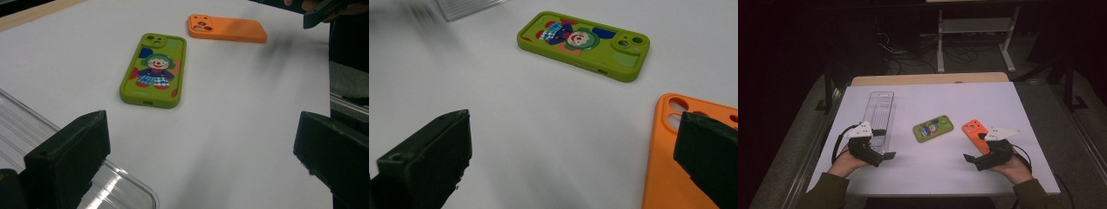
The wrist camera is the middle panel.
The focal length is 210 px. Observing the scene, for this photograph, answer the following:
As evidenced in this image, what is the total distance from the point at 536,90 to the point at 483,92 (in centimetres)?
5.7

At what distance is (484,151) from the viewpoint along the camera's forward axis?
0.18 metres

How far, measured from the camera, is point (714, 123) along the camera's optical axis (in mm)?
79

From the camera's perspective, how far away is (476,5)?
0.34 meters

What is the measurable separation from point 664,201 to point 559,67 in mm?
161

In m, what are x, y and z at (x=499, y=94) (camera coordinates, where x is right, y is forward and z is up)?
(-0.056, 0.220, 0.011)

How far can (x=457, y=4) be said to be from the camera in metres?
0.34

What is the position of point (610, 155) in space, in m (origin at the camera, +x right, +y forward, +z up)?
(0.046, 0.174, -0.042)

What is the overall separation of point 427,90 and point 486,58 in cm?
7.5

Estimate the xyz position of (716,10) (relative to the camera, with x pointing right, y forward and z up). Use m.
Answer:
(0.231, 0.296, 0.132)

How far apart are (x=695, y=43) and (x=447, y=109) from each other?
0.29 m

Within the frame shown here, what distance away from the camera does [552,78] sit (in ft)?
0.76

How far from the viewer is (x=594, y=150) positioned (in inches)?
6.97

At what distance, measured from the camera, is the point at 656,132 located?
0.565ft

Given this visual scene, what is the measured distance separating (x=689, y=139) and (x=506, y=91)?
17.5cm

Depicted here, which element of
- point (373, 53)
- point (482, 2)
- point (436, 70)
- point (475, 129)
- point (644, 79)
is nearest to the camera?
point (475, 129)

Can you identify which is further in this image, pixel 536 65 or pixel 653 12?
pixel 653 12

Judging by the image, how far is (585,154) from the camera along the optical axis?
17.5 centimetres

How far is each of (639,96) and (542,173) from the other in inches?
4.75

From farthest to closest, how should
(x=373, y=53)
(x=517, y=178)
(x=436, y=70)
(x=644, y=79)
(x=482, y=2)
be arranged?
(x=482, y=2) > (x=373, y=53) > (x=436, y=70) > (x=644, y=79) > (x=517, y=178)

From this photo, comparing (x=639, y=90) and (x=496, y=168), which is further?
(x=639, y=90)

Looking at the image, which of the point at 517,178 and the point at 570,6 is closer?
the point at 517,178

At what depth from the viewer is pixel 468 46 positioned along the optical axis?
274 mm
